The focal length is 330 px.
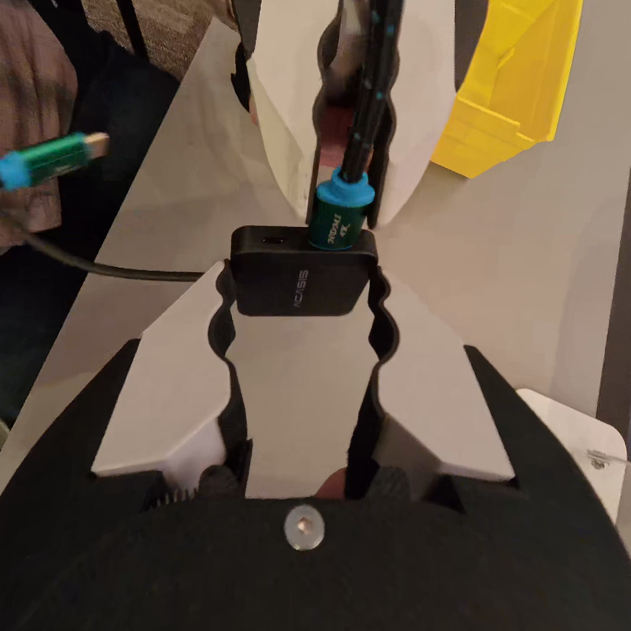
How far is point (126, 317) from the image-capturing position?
0.307 m

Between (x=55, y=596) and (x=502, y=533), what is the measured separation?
0.064m

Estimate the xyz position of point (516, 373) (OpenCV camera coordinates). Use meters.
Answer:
(0.229, 0.064, 0.397)

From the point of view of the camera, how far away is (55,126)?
306 mm

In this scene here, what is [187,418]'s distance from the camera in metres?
0.070

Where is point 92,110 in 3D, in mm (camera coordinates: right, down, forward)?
(-234, -215, 328)

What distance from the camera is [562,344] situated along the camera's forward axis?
16.36 inches

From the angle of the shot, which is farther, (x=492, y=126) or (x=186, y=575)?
(x=492, y=126)

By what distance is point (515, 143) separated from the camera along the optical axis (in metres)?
0.324

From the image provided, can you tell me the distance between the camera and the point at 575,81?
1.535 ft

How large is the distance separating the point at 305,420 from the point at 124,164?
33.5 centimetres

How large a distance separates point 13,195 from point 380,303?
351 millimetres

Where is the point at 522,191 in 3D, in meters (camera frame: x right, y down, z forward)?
(0.261, -0.159, 0.426)

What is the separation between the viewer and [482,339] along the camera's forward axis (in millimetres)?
392

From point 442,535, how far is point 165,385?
6.1cm

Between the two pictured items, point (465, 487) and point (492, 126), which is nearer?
point (465, 487)

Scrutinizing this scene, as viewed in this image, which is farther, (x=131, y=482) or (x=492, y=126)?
(x=492, y=126)

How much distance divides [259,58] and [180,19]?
4.491ft

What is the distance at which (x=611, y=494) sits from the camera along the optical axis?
0.402 meters

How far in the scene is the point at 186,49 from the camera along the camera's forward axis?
103.6 centimetres

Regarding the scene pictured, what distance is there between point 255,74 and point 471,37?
78 millimetres
